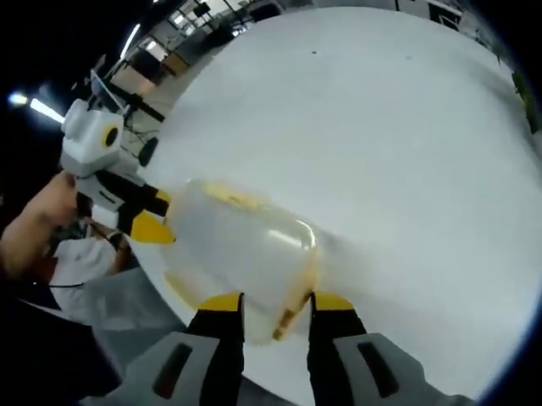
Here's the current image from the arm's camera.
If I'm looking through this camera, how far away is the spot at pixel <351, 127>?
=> ~20.2 cm.
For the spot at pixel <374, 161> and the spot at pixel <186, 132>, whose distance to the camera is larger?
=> The spot at pixel <186, 132>.
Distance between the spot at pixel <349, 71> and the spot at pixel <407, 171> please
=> ~21.3 cm.
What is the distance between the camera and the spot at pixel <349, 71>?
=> ~22.8 cm.
